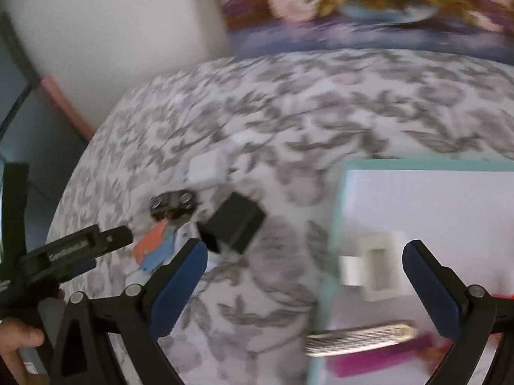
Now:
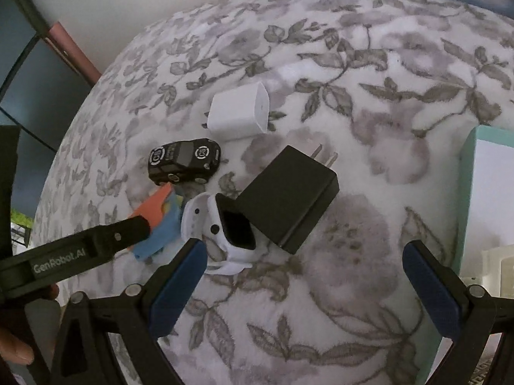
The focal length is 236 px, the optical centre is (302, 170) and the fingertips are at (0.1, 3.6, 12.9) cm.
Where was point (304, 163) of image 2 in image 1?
[242, 201]
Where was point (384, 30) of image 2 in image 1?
[307, 94]
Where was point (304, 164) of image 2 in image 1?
[242, 202]
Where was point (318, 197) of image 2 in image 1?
[250, 218]
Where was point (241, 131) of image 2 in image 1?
[209, 183]
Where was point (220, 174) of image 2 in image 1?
[198, 211]
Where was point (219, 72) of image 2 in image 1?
[193, 139]
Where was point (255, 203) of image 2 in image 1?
[216, 225]
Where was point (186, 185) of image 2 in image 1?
[176, 220]
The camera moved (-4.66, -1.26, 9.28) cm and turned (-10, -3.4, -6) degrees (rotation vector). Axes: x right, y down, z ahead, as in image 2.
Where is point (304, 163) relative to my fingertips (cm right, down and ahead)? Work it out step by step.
Match in image 1: (242, 201)
Lens distortion: small
Corrected for the turn = (242, 201) rotated by (10, 3.4, 6) degrees = (256, 154)
Shift in x = 256 - 304 = -48 px
Pixels from centre = 256 - 302 = -46 px
Depth = (focal length * move right - pixels from centre * move ahead) / shift = (236 * (-4.66) - (-46) * 9.28) / (-48) = (-1099.76 - (-426.88)) / (-48) = -672.88 / (-48) = 14.0 cm
Right of the camera = (x - centre x) * depth / focal length = (304 - 302) * 14.0 / 236 = 0.1 cm
Down from the camera = (y - centre y) * depth / focal length = (163 - 170) * 14.0 / 236 = -0.4 cm
From the fingertips = (right, down, depth) - fingertips = (0.1, -0.4, 14.0) - (0.1, 3.6, 12.9) = (0.0, -4.0, 1.1) cm
Would closing now pinch that exact spot? no
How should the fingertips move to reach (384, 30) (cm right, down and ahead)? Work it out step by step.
Match in image 1: (307, 94)
Lens distortion: too large to triangulate
Depth by eye ≈ 20.5 cm
Right of the camera ≈ 8.6 cm
Down from the camera ≈ -14.7 cm
From the fingertips = (right, down, depth) - fingertips = (8.6, -14.7, 20.5) - (0.1, 3.6, 12.9) = (8.5, -18.3, 7.6) cm
Would closing now pinch that exact spot? no
